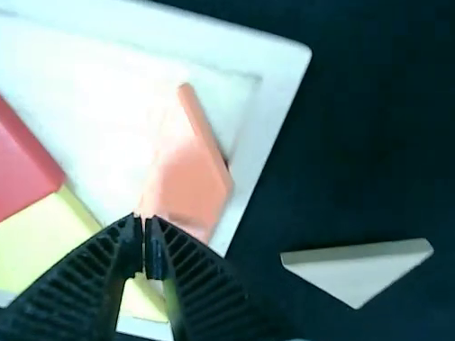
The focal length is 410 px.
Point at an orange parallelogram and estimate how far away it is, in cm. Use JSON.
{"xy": [190, 179], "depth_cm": 13.4}
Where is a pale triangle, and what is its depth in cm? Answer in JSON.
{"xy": [356, 269], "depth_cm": 15.1}
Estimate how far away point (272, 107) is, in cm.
12.6
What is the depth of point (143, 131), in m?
0.131
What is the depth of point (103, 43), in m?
0.119
